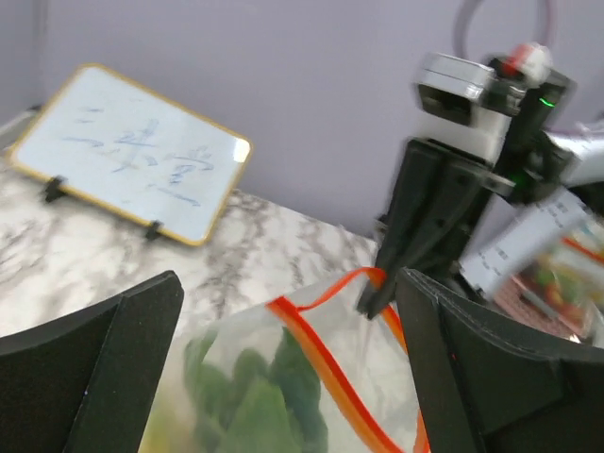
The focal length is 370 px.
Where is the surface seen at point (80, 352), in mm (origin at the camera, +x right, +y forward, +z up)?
(-50, 81, -27)

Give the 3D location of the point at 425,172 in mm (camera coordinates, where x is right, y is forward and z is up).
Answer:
(81, 251, 40)

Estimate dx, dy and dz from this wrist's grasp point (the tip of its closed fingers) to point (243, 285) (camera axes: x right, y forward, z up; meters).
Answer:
(-0.088, 0.422, -0.065)

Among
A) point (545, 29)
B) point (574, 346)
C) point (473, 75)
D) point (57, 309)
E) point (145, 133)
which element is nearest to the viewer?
point (574, 346)

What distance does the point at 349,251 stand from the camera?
76.2 centimetres

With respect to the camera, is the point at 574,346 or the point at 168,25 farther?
the point at 168,25

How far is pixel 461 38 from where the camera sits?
63.4cm

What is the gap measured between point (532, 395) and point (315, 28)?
0.680 m

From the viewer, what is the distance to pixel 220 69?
2.193 ft

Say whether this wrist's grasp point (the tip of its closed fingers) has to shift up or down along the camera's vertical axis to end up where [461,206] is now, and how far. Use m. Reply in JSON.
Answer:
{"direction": "up", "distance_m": 0.035}

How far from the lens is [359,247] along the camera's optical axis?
79.1 centimetres

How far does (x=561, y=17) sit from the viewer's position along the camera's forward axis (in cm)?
61.3

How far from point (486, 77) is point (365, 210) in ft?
2.163

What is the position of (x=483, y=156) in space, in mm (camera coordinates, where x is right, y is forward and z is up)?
(118, 244, 50)

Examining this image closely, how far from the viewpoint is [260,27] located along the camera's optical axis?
24.70 inches

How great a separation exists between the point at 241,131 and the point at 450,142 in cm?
55.9

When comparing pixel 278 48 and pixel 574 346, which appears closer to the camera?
pixel 574 346

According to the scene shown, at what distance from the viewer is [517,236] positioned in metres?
0.561

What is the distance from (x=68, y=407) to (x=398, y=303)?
0.116 m

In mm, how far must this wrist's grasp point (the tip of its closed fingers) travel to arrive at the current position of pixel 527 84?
228

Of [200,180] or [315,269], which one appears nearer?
[200,180]

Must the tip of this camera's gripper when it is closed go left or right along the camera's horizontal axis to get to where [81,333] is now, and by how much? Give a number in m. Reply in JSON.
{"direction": "left", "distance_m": 0.044}

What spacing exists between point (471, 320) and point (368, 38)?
25.96 inches

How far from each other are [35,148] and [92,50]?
0.762 feet

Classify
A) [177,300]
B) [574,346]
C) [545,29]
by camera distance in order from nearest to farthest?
1. [574,346]
2. [177,300]
3. [545,29]

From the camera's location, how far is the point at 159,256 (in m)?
0.541

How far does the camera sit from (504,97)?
22.1 cm
